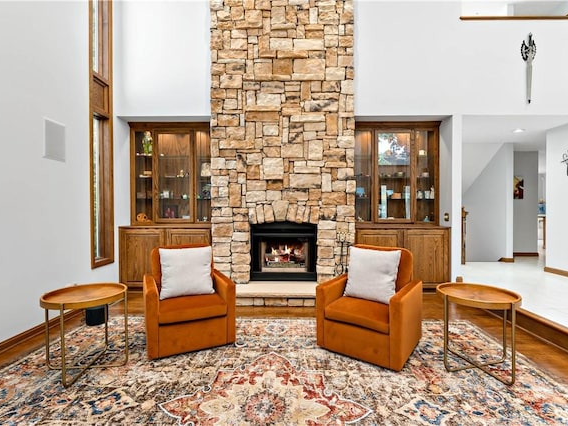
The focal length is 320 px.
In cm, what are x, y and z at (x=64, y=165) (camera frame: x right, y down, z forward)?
(-247, -54, 359)

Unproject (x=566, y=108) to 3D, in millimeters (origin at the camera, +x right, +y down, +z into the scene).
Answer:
(4090, -1514, 4688)

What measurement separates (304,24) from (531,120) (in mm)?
3753

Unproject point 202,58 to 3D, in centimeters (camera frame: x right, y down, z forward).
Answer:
(-119, -226, 468)

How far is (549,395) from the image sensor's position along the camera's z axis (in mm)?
2152

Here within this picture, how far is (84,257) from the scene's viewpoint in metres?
3.97

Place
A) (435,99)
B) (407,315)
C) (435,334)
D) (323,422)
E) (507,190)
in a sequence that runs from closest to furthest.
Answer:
(323,422)
(407,315)
(435,334)
(435,99)
(507,190)

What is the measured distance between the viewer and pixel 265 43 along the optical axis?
178 inches

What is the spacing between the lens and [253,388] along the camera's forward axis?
7.28ft

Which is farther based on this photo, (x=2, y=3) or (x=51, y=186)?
(x=51, y=186)

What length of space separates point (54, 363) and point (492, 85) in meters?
6.09

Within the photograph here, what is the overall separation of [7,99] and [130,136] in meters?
2.32

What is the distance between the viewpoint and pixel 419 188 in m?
5.25

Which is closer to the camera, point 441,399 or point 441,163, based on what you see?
point 441,399

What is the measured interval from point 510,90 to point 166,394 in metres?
5.61

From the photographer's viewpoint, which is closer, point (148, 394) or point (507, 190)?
point (148, 394)

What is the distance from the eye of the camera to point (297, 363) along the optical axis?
2.57m

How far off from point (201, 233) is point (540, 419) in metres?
4.13

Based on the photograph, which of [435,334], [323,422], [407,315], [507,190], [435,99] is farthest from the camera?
[507,190]

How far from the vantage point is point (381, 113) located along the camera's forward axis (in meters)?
4.68

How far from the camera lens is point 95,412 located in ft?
6.40

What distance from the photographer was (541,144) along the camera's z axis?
22.4 feet

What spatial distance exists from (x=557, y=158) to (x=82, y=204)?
7.32 m
